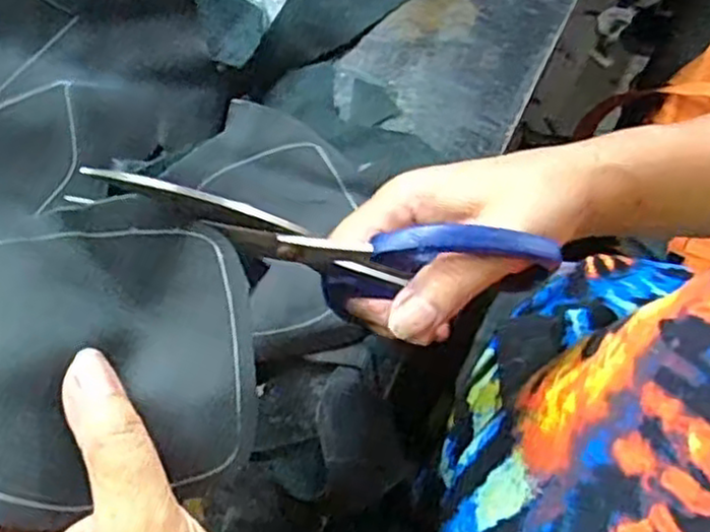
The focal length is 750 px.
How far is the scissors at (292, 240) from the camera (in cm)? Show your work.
Edge pixels: (82, 174), (558, 246)
Actual span across the view ≈ 19.2 cm
Span in pixels = √((558 − 82)² + (246 − 174)²) = 481 px
Distance from the camera = focal length × actual span / span in pixels = 750 × 19.2 / 481 = 29.9 cm
